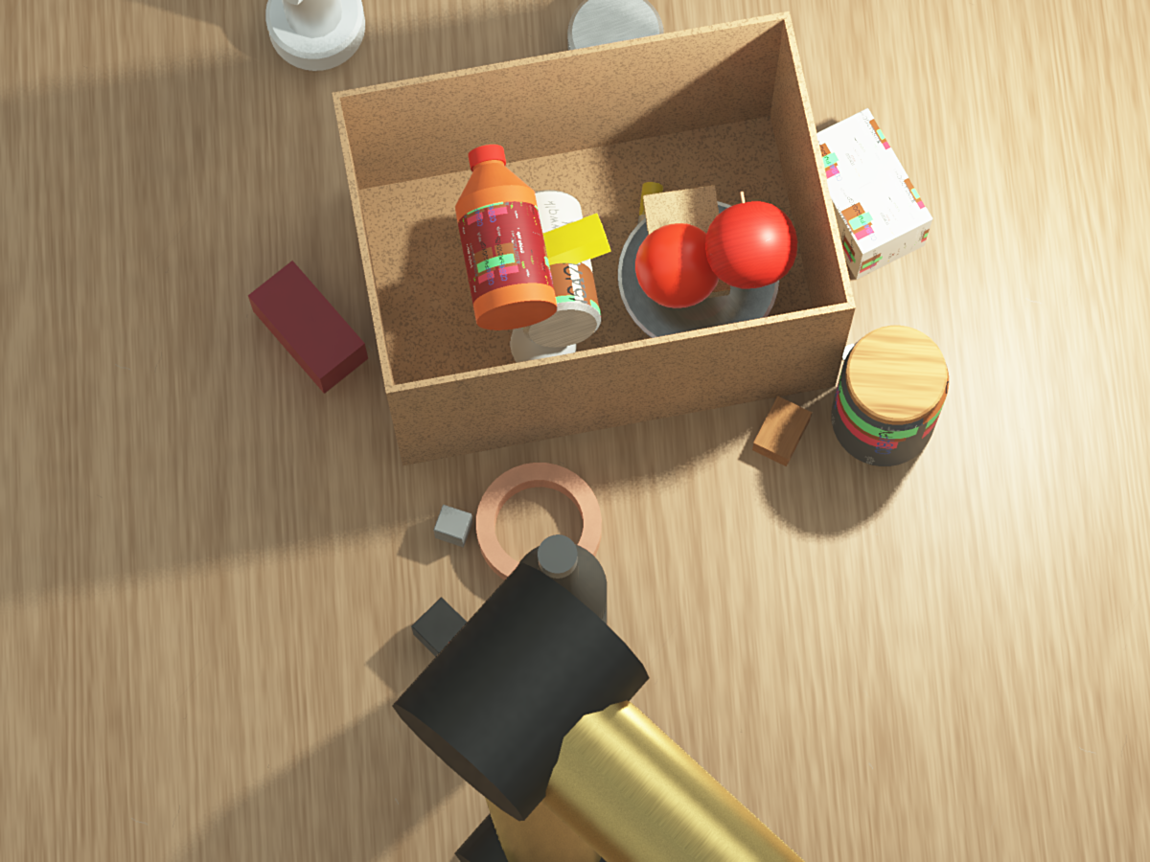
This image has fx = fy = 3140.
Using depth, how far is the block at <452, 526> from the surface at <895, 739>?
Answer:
0.41m
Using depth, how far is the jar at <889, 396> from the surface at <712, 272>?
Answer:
0.18m
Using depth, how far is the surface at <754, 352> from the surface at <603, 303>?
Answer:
0.21m
